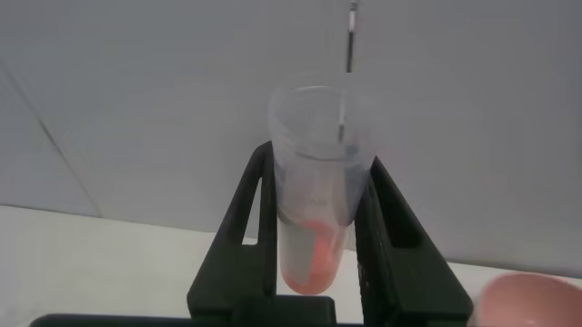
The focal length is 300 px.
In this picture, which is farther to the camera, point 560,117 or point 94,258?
point 94,258

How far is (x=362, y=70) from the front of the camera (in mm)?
270

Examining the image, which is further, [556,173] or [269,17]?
[556,173]

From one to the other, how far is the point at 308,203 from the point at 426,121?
9.20 inches

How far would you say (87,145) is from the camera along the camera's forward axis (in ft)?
1.307

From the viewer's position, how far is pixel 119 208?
18.79 inches

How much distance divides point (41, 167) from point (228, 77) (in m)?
0.363

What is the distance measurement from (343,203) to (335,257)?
0.034 m

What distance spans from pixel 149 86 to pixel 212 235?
251 millimetres

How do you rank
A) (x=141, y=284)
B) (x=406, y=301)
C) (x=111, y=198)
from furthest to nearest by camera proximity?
(x=111, y=198), (x=141, y=284), (x=406, y=301)

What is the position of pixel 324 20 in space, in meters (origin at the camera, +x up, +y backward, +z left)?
(0.124, -0.249, -0.030)

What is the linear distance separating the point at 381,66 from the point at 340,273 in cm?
28.2

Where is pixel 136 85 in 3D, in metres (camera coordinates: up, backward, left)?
(0.090, -0.324, 0.168)

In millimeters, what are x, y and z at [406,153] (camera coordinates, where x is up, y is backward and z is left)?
(15, -317, -127)

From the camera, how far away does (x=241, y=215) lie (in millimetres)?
88

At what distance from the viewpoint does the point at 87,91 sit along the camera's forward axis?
34.1 centimetres

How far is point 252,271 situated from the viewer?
0.234 feet

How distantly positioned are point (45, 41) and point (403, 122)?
0.383m

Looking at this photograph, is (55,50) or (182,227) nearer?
(55,50)

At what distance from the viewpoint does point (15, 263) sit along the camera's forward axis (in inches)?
17.56

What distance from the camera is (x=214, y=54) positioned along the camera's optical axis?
28.5 centimetres

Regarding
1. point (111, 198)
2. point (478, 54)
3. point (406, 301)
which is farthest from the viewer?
point (111, 198)

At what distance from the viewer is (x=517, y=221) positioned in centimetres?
35.3
